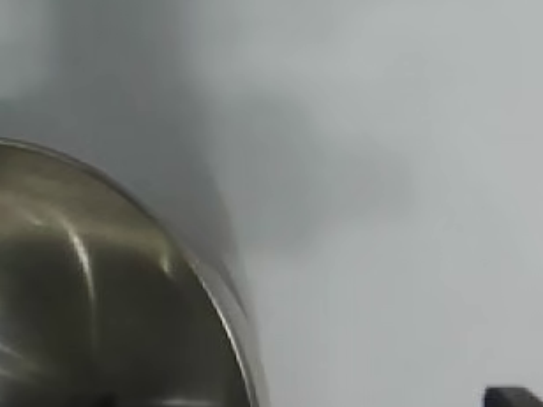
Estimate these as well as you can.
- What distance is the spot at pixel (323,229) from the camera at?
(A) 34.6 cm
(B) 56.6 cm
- A
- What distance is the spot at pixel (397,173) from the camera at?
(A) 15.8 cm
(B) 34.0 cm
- B
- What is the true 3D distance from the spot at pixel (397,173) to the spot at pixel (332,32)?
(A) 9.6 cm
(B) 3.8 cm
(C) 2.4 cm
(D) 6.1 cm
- D
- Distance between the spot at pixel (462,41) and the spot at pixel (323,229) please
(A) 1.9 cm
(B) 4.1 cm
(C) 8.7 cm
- C
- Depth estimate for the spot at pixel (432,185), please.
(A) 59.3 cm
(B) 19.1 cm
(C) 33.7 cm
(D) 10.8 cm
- C
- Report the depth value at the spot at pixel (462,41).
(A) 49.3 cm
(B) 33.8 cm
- B
